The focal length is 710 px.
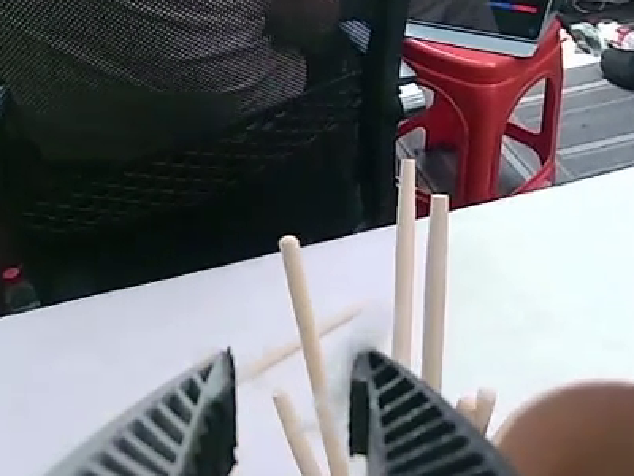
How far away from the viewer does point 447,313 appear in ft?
1.517

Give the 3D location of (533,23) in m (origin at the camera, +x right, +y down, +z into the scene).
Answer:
(0.387, -0.386, 1.311)

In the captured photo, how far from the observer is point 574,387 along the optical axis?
20.6 centimetres

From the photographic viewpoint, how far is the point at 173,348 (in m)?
0.453

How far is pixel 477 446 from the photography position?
0.340 ft

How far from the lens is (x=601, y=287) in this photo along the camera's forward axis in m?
0.472

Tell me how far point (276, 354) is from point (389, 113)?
348 millimetres

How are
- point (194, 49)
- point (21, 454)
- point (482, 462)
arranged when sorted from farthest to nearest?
point (194, 49)
point (21, 454)
point (482, 462)

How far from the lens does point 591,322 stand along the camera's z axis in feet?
1.480

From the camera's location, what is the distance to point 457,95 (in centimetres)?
131.4

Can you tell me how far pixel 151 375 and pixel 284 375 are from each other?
8.3cm

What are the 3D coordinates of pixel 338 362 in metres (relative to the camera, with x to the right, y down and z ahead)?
(0.013, 0.076, 0.437)

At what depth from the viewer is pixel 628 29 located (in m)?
2.148

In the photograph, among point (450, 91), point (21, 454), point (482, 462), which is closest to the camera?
point (482, 462)

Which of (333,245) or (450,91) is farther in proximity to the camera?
(450,91)

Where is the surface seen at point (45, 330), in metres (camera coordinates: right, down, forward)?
(-0.181, 0.062, 0.469)

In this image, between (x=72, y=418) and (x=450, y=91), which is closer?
(x=72, y=418)

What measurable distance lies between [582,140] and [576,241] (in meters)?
1.417

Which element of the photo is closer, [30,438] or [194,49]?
[30,438]

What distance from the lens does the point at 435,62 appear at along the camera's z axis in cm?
132.0

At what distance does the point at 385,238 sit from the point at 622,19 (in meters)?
2.007

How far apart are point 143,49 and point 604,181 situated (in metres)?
0.387

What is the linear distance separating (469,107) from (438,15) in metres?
0.201
